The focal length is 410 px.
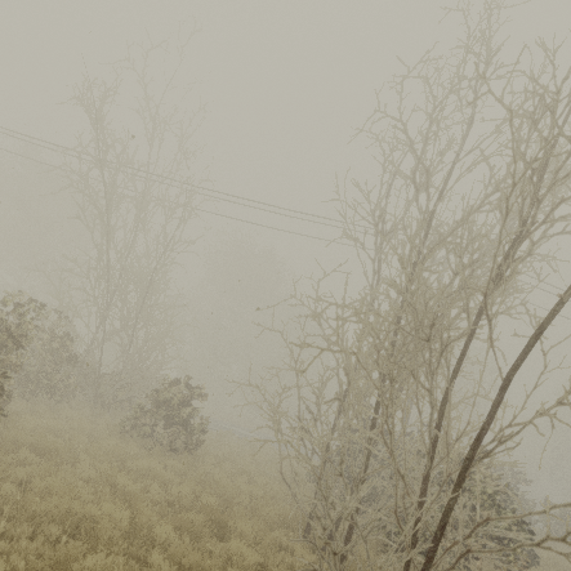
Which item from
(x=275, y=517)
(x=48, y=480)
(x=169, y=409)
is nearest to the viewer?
(x=48, y=480)

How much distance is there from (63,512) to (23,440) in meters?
3.86

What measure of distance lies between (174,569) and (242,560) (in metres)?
1.68

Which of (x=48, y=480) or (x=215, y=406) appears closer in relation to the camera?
(x=48, y=480)

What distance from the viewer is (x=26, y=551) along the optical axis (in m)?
4.70

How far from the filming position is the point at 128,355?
692 inches

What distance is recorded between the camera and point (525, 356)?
4478mm

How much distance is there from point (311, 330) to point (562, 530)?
23.7 meters

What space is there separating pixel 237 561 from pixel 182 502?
2805 millimetres

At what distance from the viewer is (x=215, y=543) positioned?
7.15 metres

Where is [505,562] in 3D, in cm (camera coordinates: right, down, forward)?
(503, 648, 955)

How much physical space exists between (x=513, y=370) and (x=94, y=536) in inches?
233

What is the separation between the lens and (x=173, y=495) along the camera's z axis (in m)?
8.65

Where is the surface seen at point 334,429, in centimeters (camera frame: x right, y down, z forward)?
(108, 342, 946)

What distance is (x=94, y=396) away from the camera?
665 inches

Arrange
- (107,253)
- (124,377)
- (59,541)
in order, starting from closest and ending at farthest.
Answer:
1. (59,541)
2. (107,253)
3. (124,377)

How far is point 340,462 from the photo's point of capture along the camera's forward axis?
5.97 metres

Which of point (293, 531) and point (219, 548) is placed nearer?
point (219, 548)

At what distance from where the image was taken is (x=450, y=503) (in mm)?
4539

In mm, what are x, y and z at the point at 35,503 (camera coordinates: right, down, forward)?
(-3782, 3303, 5494)

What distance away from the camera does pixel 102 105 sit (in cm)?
1519
